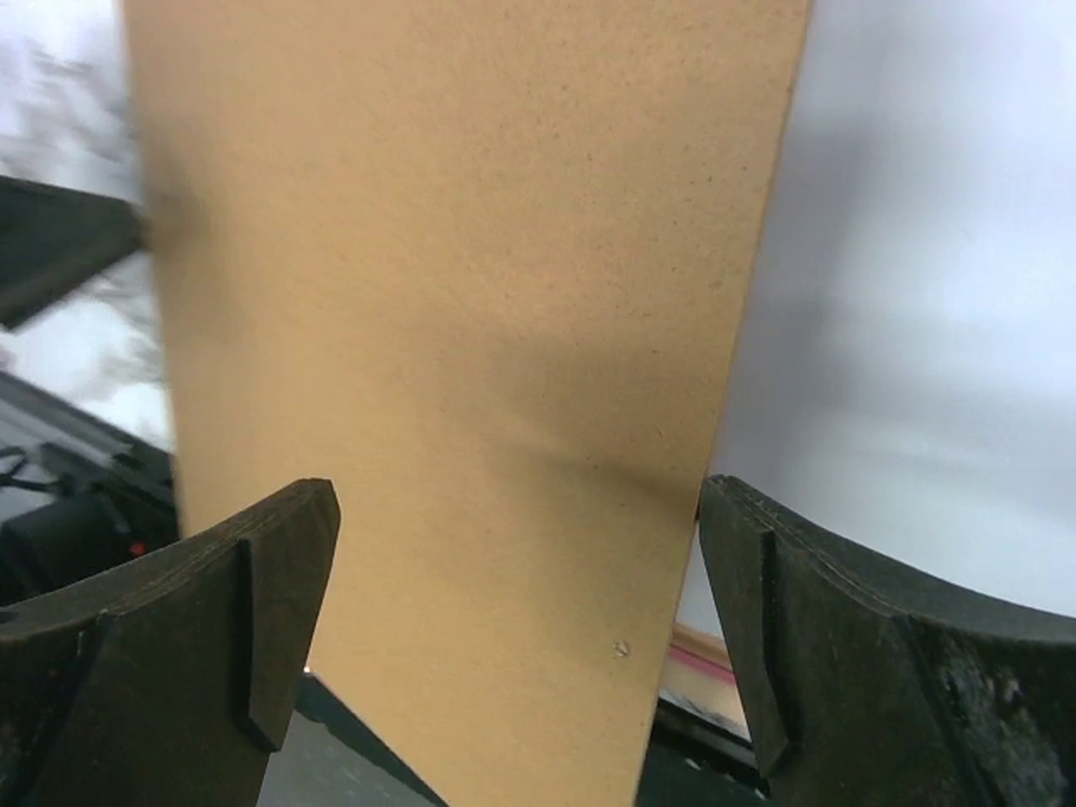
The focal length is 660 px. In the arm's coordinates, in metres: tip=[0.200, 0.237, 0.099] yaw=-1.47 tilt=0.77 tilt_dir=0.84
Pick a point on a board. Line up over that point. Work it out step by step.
Board: at (454, 254)
Where the gripper would land: (577, 453)
Gap right in the image ≈ -0.040 m
Gap up in the image ≈ 0.048 m
Image right, in the arm's axes = (cos(yaw), sin(yaw)) = (cos(-1.47), sin(-1.47)) = (0.101, -0.995)
Image up, in the arm's axes = (-sin(yaw), cos(yaw)) = (0.995, 0.101)
Move = gap right × image right + gap up × image up = -0.040 × (0.101, -0.995) + 0.048 × (0.995, 0.101) = (0.044, 0.045) m
Target = tip + move = (0.200, 0.237) + (0.044, 0.045) = (0.244, 0.282) m
Distance to move = √(0.044² + 0.045²) = 0.063 m
Lined up before moving (within 0.02 m)? 0.063 ≥ 0.02, so no
